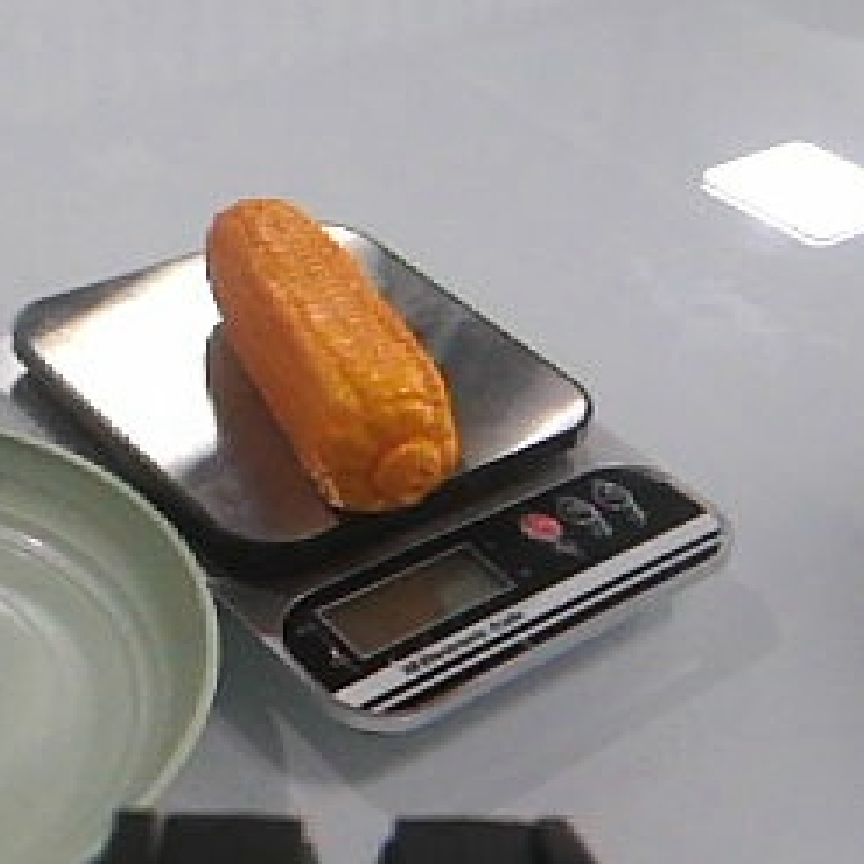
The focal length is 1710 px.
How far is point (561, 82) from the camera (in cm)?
80.3
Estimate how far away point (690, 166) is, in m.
0.743
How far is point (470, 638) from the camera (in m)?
0.448
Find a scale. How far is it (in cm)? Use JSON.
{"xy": [400, 613], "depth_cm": 45.2}
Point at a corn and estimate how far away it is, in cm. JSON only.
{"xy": [355, 386], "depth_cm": 44.4}
